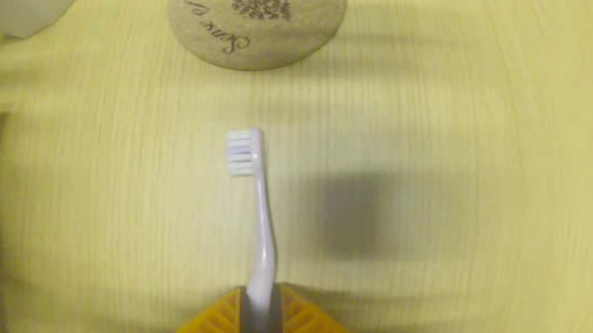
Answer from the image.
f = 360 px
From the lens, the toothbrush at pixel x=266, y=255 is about 6.3 inches away.
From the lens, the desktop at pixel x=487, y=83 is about 6.8 inches away.
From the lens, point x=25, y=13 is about 6.4 inches away.
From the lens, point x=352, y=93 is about 6.8 inches away.
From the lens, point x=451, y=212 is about 6.4 inches away.
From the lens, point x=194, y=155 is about 6.7 inches away.
